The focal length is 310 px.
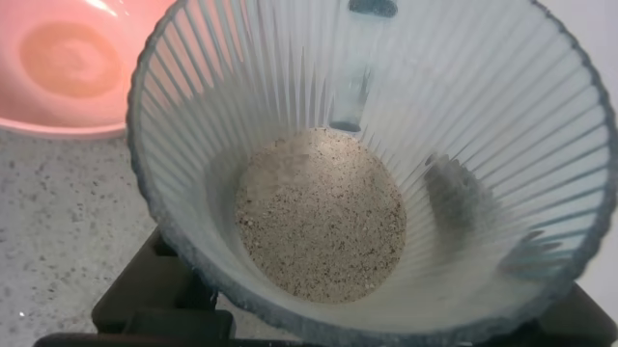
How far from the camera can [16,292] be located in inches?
6.78

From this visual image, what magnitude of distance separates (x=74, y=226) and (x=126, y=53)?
0.388 feet

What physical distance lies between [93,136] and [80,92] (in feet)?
0.249

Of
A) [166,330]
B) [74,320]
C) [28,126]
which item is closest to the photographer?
[166,330]

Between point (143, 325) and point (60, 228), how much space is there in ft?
0.556

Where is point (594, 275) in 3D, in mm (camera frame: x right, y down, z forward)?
(312, 107, 337)

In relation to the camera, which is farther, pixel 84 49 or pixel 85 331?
pixel 84 49

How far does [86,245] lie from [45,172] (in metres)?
0.051

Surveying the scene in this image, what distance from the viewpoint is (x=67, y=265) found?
0.186m

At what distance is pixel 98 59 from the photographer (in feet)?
0.680

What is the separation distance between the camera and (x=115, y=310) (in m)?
0.067

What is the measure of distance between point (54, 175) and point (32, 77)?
6.1 centimetres

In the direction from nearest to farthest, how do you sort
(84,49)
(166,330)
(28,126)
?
(166,330) → (28,126) → (84,49)

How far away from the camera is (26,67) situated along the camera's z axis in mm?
189

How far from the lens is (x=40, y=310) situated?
176 mm

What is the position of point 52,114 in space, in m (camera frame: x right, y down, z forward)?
(-0.152, -0.038, 0.185)

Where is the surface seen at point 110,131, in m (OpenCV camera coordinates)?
(-0.095, -0.022, 0.151)

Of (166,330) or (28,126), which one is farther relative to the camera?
(28,126)

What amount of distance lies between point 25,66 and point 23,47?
0.041 feet

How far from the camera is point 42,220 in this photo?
184 mm

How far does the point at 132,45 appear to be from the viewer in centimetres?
21.0

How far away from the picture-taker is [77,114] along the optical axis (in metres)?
0.193

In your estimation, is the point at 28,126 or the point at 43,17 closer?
the point at 28,126
